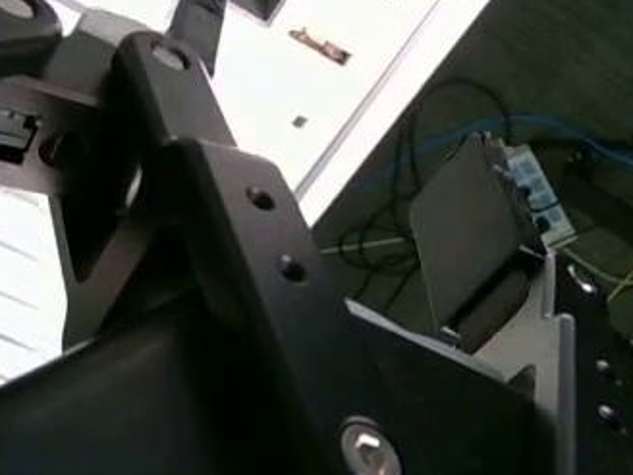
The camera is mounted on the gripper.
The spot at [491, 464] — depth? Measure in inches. Maybe 3.5 inches.
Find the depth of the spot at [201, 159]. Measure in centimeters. 9.1 centimeters from the camera.
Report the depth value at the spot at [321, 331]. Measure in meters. Close to 0.080 meters.
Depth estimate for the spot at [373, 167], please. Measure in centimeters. Around 137.5 centimeters.
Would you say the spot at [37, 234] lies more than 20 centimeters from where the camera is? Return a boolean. True
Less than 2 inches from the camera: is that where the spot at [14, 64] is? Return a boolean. False
